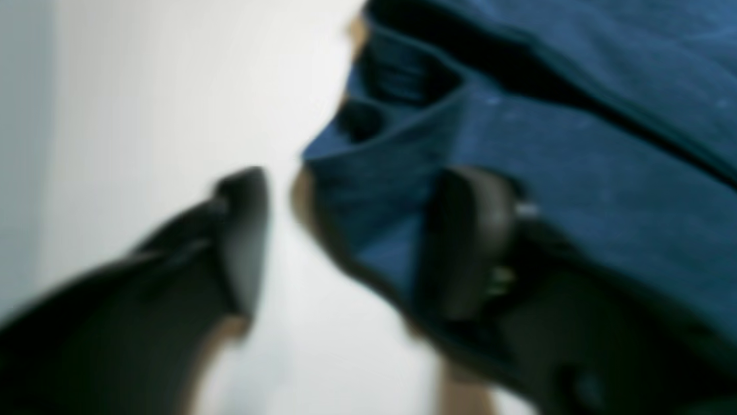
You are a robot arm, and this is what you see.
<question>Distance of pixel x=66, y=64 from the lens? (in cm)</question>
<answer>14.8 centimetres</answer>
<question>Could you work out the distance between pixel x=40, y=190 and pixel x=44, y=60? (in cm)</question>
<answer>5.8 centimetres</answer>
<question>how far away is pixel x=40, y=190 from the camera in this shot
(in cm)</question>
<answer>13.8 centimetres</answer>
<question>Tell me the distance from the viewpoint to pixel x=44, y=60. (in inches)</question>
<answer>5.9 inches</answer>
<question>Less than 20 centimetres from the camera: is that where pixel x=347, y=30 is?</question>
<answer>yes</answer>
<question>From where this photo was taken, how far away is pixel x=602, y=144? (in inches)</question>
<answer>4.9 inches</answer>
